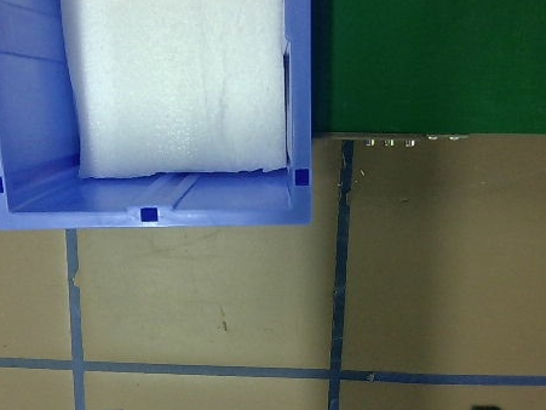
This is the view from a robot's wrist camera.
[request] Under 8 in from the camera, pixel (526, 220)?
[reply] no
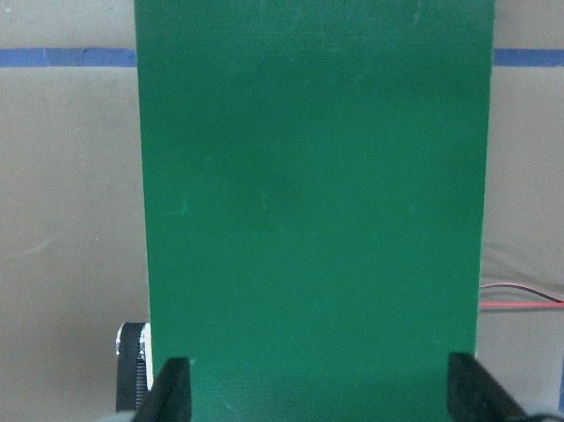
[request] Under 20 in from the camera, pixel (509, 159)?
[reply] yes
